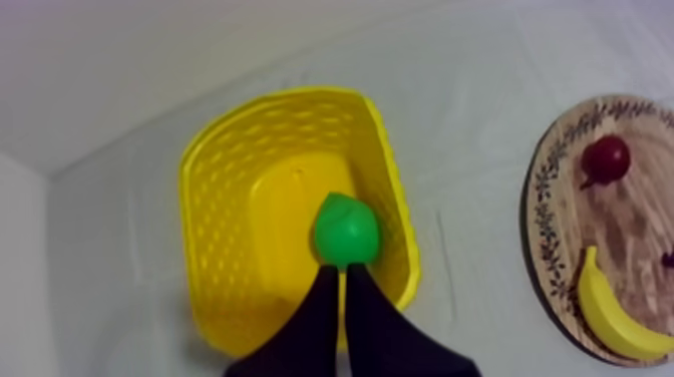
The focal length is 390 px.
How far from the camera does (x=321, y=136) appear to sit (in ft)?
1.392

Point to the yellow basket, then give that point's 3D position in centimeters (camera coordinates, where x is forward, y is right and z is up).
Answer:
(216, 262), at (36.5, -11.9, -6.9)

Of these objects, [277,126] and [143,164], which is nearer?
[277,126]

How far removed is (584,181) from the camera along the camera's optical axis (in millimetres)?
381

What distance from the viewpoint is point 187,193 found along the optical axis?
0.356 meters

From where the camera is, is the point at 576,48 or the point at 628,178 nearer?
the point at 628,178

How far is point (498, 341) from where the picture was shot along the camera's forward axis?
0.354m

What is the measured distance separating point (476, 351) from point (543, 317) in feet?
0.262

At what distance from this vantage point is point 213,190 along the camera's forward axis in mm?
396

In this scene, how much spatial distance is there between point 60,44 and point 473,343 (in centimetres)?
58.5

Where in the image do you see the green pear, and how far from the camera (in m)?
[346,231], 0.363 m

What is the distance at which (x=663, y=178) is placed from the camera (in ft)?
1.173

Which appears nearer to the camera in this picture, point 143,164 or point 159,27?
point 159,27

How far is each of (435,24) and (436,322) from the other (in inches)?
15.27

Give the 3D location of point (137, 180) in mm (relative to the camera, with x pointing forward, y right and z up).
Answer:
(508, -287, 15)

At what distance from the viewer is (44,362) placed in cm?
42.3

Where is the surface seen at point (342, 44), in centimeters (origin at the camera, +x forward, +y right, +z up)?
(51.2, 0.8, 20.4)

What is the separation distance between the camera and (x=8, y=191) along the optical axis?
454mm

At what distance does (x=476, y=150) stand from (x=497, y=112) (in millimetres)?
60
